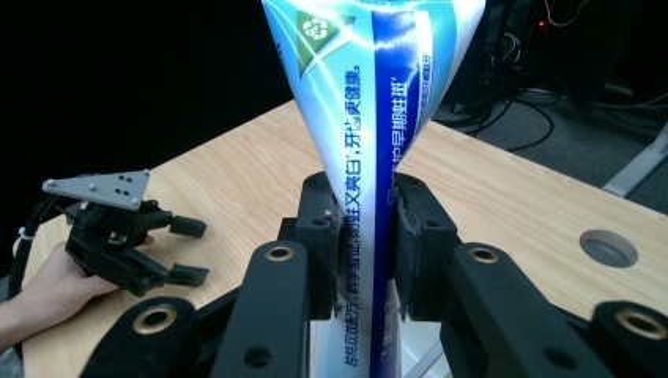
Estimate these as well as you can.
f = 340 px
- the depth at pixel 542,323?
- The distance from the camera to pixel 542,323 is 5.3 centimeters.
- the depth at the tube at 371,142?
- The distance from the camera to the tube at 371,142 is 8.3 centimeters.
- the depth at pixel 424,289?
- The distance from the camera to pixel 424,289 is 7.8 centimeters.
